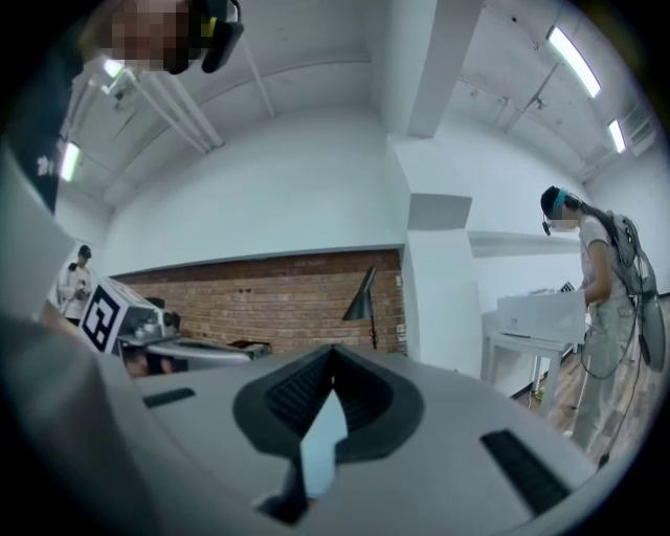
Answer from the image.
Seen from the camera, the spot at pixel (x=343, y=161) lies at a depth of 101.9 cm.
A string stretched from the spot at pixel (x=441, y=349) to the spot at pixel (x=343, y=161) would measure 134.1 cm.
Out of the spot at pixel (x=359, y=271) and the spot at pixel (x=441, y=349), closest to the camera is the spot at pixel (x=441, y=349).
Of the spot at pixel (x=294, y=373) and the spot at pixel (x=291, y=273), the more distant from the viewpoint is the spot at pixel (x=291, y=273).
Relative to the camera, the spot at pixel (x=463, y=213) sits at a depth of 74.9 cm.
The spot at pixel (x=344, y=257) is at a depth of 101.7 cm.
